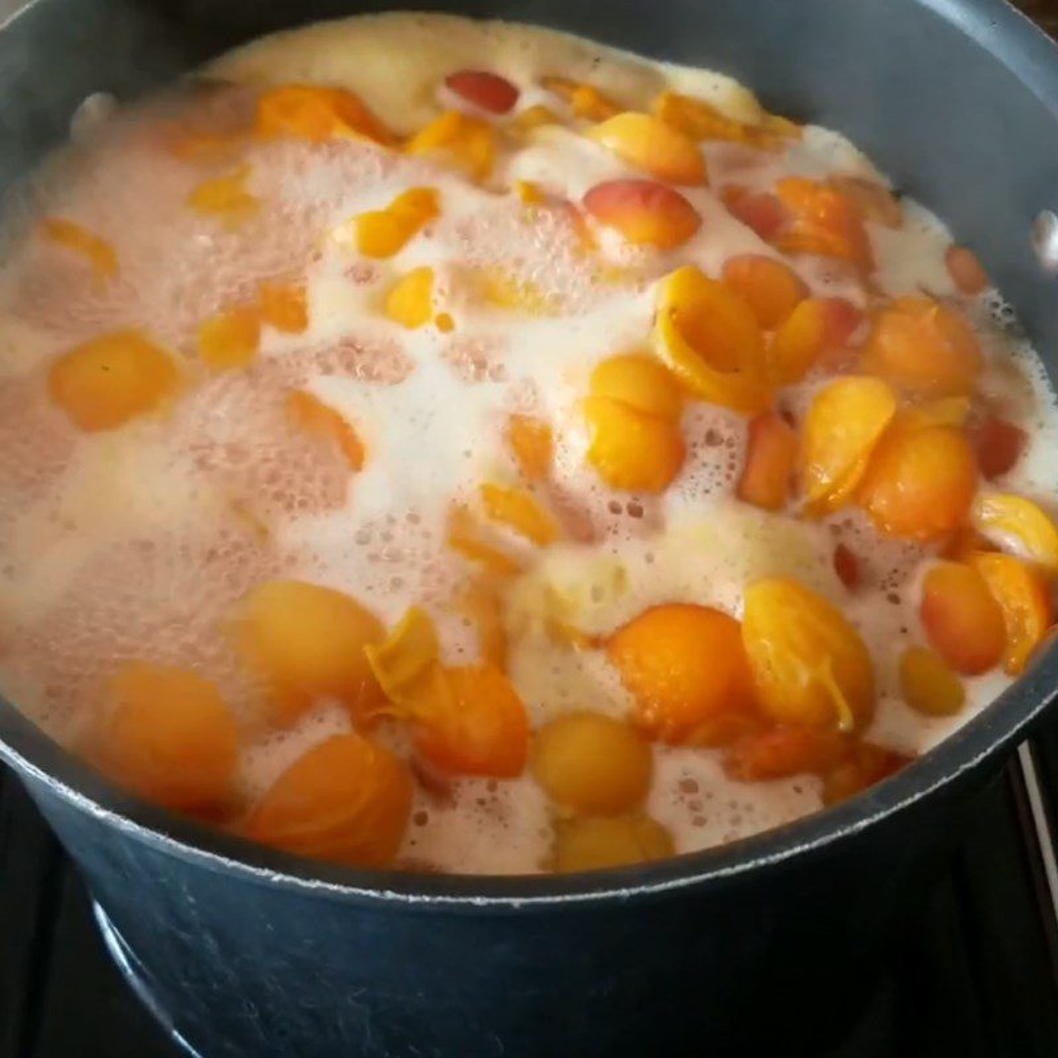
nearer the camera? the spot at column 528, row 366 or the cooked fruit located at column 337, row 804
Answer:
The cooked fruit located at column 337, row 804 is nearer the lens.
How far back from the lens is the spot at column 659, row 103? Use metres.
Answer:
That's 0.663 m.
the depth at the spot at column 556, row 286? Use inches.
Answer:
It's about 24.2 in away.
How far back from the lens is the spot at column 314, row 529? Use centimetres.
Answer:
Estimated at 56.5 cm.
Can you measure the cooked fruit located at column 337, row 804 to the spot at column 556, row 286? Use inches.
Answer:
About 7.2 in.
